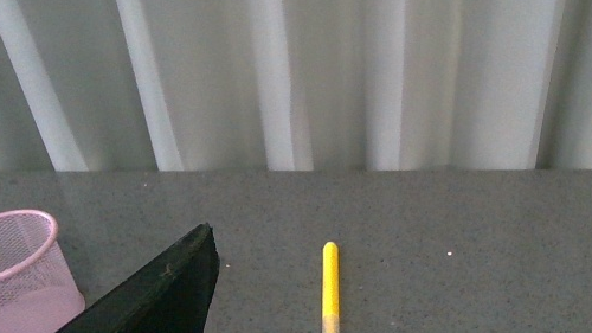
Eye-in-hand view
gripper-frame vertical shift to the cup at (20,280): down 0.20 metres
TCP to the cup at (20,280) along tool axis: 0.18 metres
